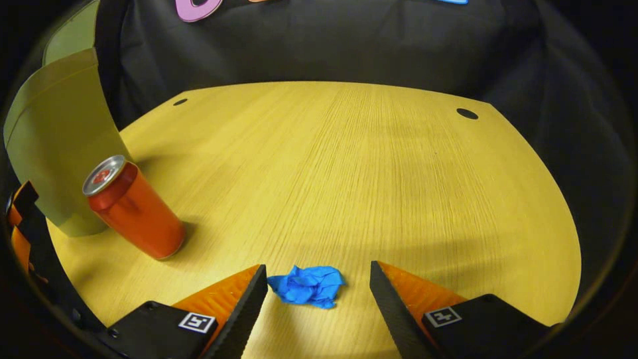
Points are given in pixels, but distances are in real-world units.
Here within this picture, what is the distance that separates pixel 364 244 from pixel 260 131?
291 millimetres

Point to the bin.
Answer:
(60, 130)

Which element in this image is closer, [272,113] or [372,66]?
[272,113]

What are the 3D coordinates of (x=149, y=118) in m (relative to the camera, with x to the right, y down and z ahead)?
(-0.567, -0.247, 0.543)

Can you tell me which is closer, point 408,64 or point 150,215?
point 150,215

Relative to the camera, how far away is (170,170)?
0.303m

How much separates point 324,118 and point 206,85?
593 millimetres

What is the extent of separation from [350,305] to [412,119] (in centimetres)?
39.9

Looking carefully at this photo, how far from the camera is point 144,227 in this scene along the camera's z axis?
13.7cm

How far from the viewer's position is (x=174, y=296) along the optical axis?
0.145m

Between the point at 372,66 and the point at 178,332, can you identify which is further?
the point at 372,66

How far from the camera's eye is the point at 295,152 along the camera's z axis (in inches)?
12.73

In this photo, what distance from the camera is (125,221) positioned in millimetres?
119

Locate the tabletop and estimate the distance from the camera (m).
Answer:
(355, 163), 0.298 m

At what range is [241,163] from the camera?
30.8 centimetres

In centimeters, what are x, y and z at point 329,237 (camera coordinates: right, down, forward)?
(1.1, 6.4, 20.9)

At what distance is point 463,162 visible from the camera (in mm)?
297

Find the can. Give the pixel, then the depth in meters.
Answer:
[132, 209], 0.124 meters

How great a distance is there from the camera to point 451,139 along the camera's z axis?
350 mm

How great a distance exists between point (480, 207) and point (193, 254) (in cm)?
34.9
